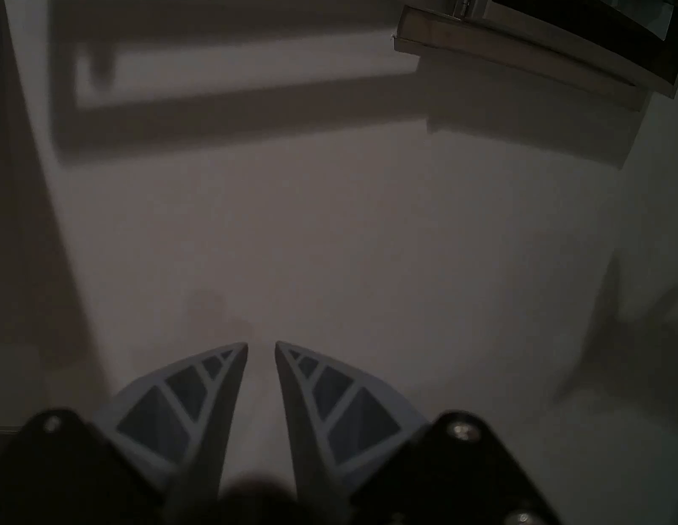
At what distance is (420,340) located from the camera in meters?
0.545

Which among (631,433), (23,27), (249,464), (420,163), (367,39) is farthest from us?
(631,433)

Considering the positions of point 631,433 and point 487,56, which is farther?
point 631,433

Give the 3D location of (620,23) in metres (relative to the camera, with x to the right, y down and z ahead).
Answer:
(0.254, -0.204, 0.334)

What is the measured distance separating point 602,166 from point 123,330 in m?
0.566

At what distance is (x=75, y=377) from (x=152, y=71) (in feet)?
1.047

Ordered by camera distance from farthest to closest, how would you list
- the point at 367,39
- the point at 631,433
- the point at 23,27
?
the point at 631,433 → the point at 367,39 → the point at 23,27

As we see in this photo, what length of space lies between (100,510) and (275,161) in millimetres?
306

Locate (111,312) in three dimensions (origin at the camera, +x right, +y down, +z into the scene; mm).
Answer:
(-210, 50, 355)

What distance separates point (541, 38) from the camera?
0.306 meters

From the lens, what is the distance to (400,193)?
0.403 metres

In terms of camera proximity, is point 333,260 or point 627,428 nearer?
point 333,260

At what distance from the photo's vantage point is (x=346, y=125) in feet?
1.119

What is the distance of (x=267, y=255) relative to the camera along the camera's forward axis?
386mm

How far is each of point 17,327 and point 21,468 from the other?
71.6 cm

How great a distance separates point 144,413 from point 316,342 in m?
0.396

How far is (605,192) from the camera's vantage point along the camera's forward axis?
0.524 m

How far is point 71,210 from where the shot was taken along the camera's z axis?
0.289m

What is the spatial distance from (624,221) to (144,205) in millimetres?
616

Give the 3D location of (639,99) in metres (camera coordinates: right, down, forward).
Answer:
(0.343, -0.178, 0.443)

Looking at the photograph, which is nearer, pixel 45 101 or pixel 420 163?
pixel 45 101

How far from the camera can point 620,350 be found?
724 millimetres

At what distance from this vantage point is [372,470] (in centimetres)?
7.6
